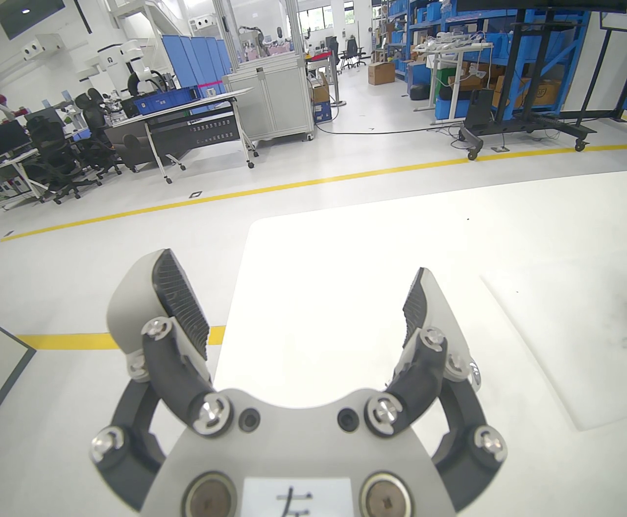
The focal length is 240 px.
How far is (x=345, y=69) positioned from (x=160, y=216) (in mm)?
7389

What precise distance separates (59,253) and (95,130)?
215.9 cm

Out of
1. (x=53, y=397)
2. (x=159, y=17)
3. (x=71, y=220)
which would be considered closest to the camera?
(x=53, y=397)

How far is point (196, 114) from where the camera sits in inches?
95.06

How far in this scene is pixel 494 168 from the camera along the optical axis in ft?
6.140

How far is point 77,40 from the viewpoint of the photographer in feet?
12.830

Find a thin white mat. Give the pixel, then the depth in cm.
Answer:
(539, 341), 25.0 cm

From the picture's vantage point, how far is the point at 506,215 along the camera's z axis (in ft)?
1.310

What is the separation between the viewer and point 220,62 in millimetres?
6257

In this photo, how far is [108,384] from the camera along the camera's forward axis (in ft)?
3.500

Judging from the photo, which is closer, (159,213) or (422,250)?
(422,250)

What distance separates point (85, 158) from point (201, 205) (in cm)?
286.9

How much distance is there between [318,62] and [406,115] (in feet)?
7.911

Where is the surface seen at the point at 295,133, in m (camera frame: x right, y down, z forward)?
(-0.114, -1.699, 3.158)

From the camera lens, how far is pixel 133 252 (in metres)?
1.840

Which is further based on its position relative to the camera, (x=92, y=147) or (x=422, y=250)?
(x=92, y=147)

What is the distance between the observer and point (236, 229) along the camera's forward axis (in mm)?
1817

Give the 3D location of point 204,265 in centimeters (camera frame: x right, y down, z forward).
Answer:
(-67.1, 4.6, 158.9)
